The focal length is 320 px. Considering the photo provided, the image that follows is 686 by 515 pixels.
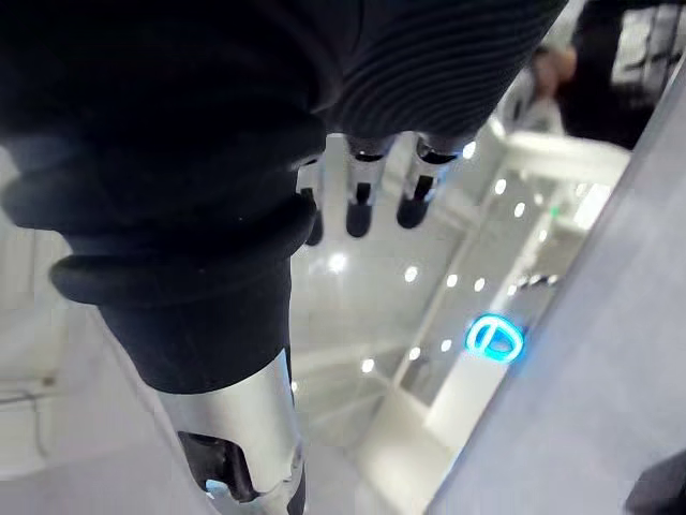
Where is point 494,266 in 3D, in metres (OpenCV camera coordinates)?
(0.180, -0.003, 0.363)

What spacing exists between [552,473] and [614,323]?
0.16 meters

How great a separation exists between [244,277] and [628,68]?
40.6 cm

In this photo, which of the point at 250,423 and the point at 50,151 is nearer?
the point at 50,151

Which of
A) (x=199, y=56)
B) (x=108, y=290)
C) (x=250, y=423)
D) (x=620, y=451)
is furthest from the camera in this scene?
(x=620, y=451)

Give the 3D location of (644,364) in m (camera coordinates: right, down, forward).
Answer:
(0.270, 0.083, 0.278)

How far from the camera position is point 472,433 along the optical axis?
371 millimetres

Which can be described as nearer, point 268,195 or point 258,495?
point 268,195

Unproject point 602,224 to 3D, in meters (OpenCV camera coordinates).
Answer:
(0.253, -0.042, 0.304)

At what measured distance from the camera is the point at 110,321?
0.223 ft

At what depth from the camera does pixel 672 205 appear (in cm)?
27.2

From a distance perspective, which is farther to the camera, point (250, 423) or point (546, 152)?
point (546, 152)

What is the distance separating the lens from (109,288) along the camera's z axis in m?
0.06

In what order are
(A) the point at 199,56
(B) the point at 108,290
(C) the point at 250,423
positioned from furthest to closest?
(C) the point at 250,423, (B) the point at 108,290, (A) the point at 199,56

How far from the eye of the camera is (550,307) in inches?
12.97

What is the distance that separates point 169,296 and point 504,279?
0.37 metres

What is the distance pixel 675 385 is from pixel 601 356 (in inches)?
2.10

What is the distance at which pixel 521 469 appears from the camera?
33.6cm

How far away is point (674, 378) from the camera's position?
0.868ft

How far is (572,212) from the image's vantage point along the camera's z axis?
12.59 inches

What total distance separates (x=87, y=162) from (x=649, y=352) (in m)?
0.40

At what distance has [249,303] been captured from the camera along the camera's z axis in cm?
7.2

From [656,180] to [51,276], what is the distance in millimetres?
408
